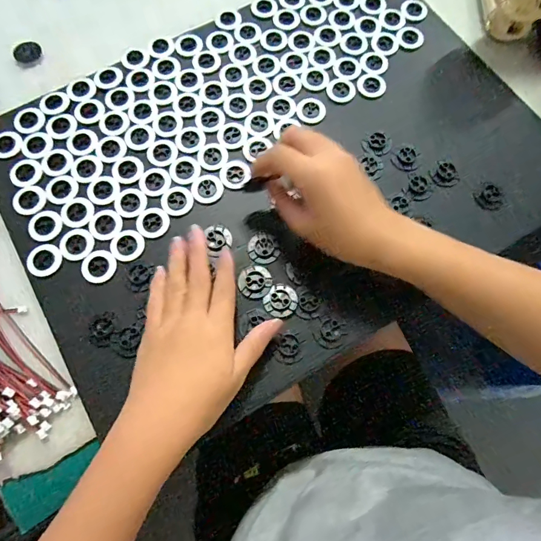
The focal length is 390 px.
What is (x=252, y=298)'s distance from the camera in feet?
1.04

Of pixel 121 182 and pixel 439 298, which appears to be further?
pixel 121 182

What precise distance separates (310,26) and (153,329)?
35.0 cm

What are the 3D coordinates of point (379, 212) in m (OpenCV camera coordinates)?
(0.074, -0.040, 0.262)

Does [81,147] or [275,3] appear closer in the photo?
[81,147]

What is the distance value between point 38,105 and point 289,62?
9.80 inches

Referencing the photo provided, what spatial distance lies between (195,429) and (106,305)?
126 mm

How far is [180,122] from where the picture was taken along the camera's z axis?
14.51 inches

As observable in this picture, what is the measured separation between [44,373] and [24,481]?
3.07 inches

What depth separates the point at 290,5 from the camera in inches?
16.31

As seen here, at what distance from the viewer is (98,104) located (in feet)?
1.22

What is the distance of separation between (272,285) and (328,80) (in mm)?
221

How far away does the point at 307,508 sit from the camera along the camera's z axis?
13.59 inches

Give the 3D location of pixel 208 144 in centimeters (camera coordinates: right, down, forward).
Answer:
(-5.8, -11.7, 36.1)

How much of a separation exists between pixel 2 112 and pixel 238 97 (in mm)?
231

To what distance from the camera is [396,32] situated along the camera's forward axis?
405 mm

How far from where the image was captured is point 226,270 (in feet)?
1.01

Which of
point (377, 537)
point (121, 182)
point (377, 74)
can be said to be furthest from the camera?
point (377, 74)

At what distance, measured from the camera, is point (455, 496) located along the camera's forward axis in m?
0.31

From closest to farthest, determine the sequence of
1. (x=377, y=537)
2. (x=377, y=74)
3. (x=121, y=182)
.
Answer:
(x=377, y=537), (x=121, y=182), (x=377, y=74)

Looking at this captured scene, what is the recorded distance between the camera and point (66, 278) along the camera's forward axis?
0.32 m

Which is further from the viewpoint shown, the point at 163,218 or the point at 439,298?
the point at 163,218

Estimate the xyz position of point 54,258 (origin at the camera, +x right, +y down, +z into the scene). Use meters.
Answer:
(-0.182, -0.010, 0.325)
